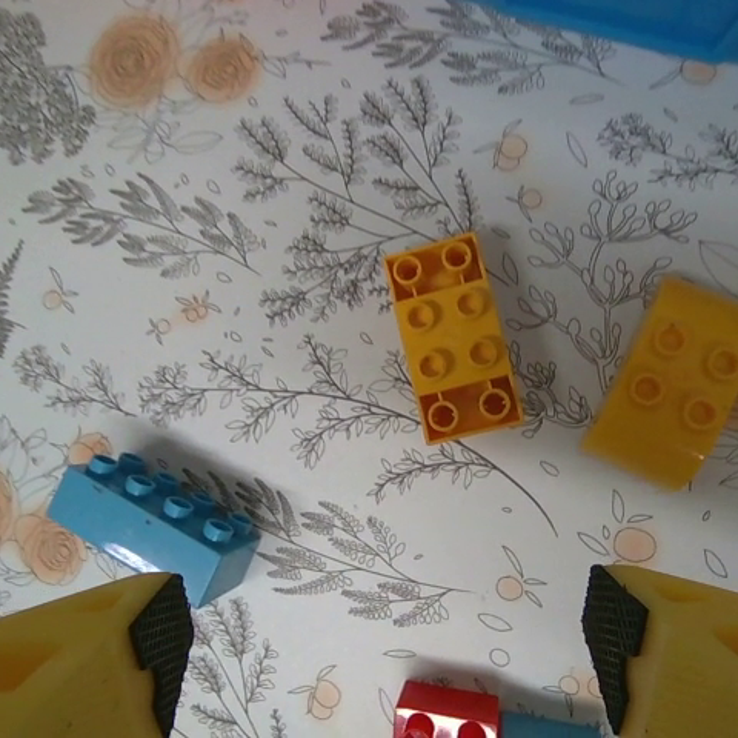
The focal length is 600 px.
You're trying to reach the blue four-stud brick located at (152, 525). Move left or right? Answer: Left.
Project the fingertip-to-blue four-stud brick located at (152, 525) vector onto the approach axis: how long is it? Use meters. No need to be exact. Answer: 0.08 metres.
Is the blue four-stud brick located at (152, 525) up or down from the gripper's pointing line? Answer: Down.
